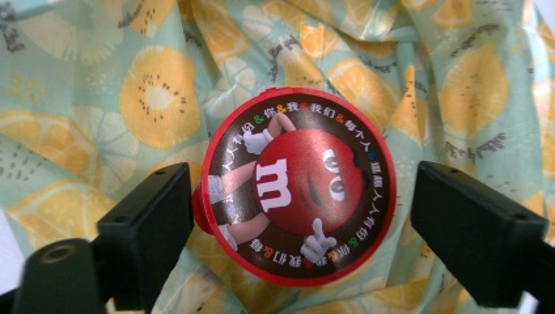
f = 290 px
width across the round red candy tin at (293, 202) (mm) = 62
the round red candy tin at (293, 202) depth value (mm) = 88
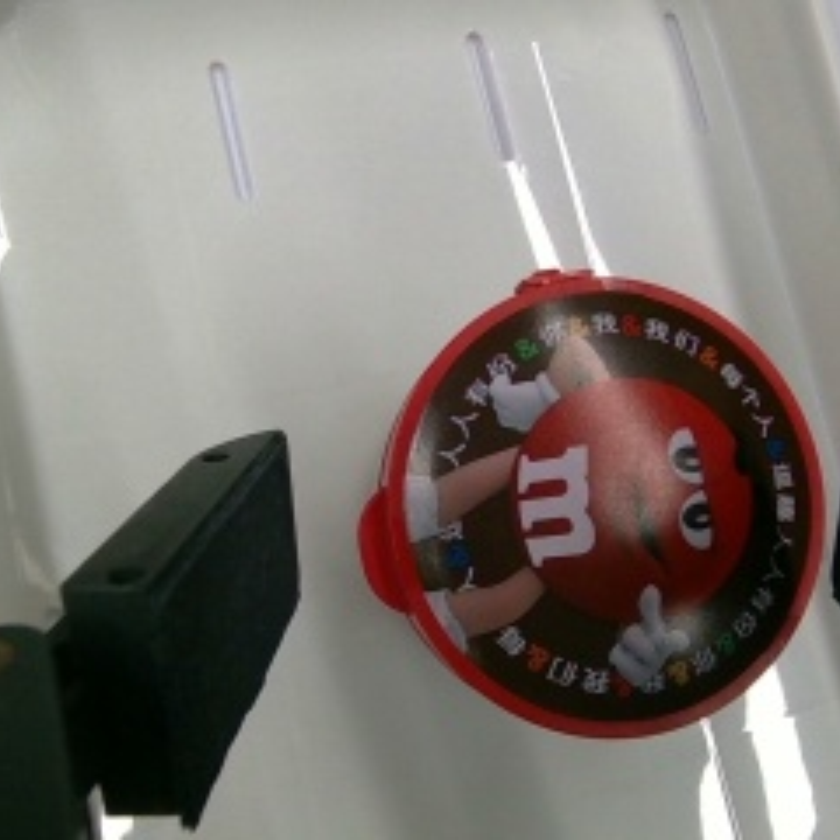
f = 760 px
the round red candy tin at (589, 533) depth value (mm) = 103
